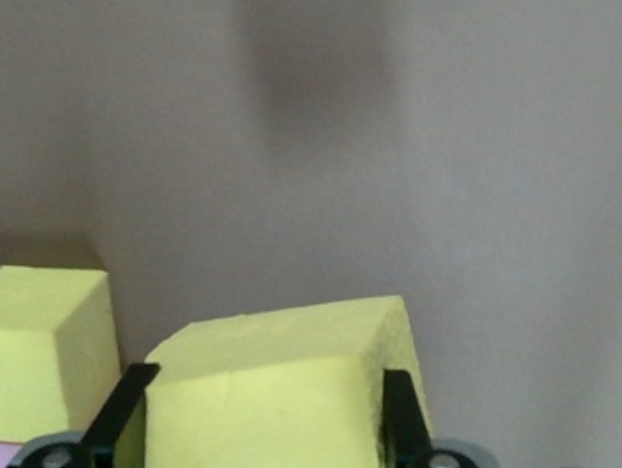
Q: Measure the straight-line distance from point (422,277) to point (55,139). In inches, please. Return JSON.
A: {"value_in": 7.7}
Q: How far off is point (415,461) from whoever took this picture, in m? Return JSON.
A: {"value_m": 0.122}
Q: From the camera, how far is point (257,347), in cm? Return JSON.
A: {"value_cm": 15.3}
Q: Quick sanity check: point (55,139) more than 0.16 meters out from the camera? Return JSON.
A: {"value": true}
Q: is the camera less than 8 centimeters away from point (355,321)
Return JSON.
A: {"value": false}
